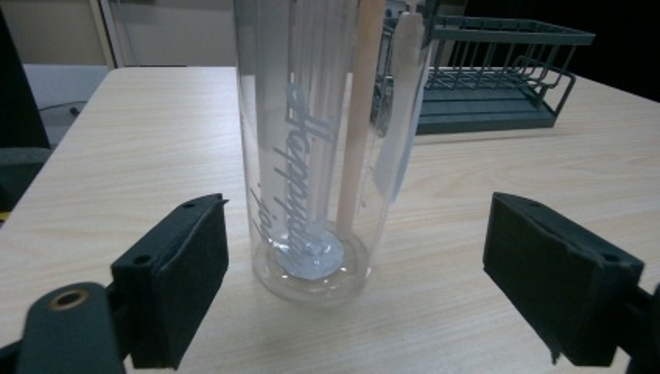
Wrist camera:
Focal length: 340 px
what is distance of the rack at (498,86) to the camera 429 millimeters.
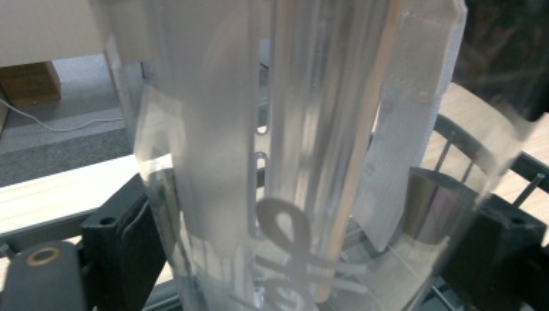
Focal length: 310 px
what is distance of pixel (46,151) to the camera 1230 millimeters.
